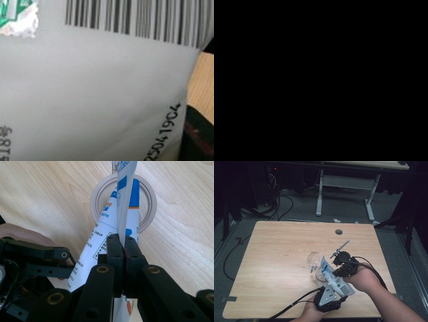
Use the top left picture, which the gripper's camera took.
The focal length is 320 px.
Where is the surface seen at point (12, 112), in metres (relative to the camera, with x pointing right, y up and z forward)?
(-0.018, -0.006, 0.061)

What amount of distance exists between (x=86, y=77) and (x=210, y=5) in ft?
0.10

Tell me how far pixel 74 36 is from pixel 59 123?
0.02m

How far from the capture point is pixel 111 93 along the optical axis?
6.6 cm

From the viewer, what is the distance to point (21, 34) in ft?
0.21

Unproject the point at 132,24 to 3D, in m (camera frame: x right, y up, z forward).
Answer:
(0.005, 0.011, 0.068)

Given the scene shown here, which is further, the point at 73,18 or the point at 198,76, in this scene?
the point at 198,76

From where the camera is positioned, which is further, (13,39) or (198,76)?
(198,76)

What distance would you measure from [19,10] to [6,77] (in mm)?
14

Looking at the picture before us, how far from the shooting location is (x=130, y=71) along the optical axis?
6.7 centimetres

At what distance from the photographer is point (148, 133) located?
0.07m

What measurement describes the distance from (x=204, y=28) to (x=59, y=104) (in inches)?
1.35

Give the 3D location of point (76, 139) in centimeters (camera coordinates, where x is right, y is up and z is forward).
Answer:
(-0.6, -1.2, 6.4)

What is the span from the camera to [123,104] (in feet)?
0.22

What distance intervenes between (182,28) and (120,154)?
0.096 feet

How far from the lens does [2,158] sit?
6.0 cm

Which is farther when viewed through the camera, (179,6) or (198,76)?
(198,76)

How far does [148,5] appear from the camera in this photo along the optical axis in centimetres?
6.9

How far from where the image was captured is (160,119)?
0.232 feet

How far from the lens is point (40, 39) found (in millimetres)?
63
